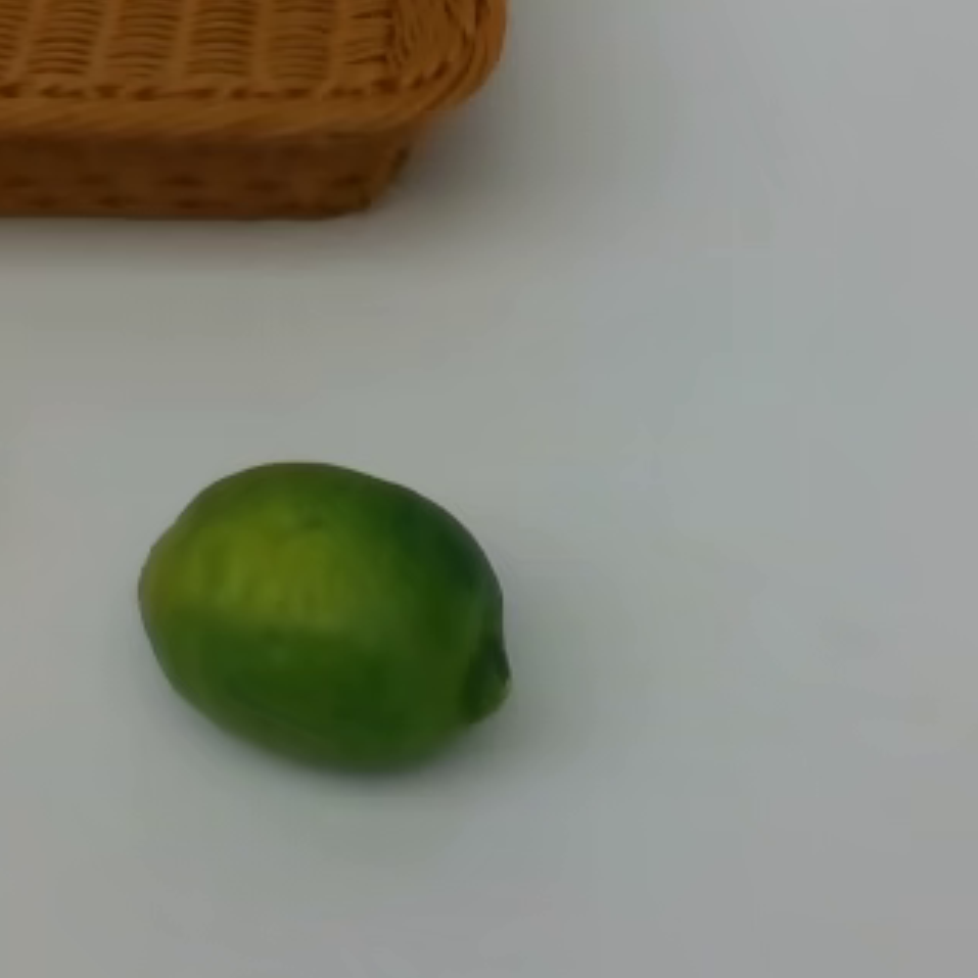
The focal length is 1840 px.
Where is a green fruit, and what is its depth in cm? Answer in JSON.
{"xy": [317, 602], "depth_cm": 38.6}
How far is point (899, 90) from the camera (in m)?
0.58
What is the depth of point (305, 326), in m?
0.52
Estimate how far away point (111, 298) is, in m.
0.53
